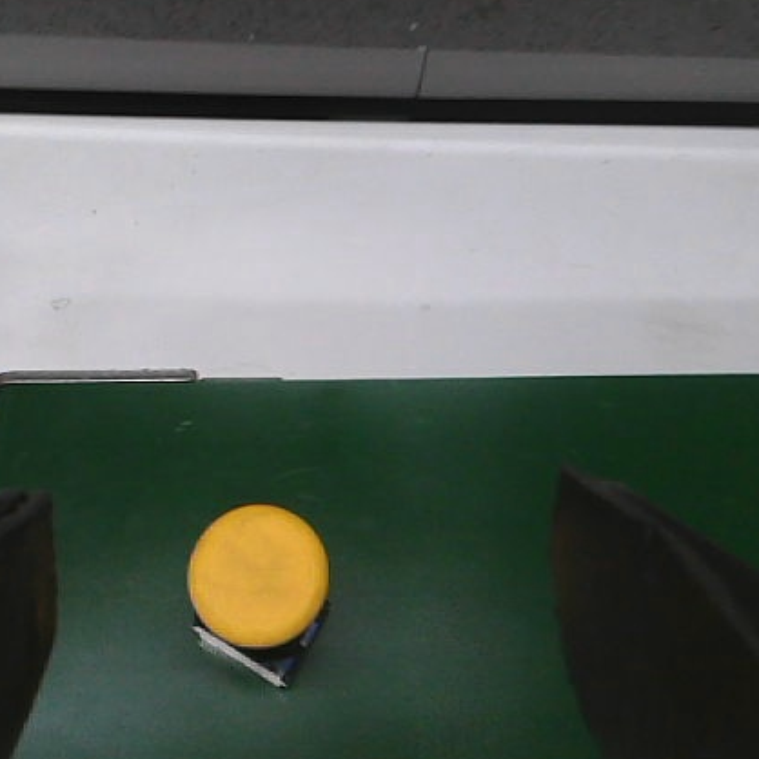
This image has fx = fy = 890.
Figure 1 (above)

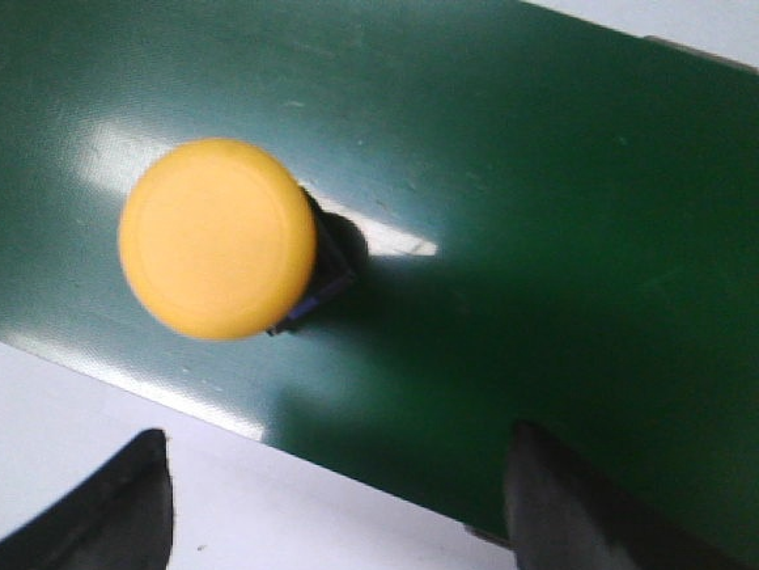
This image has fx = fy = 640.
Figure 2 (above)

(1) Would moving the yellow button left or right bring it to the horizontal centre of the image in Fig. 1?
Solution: Right
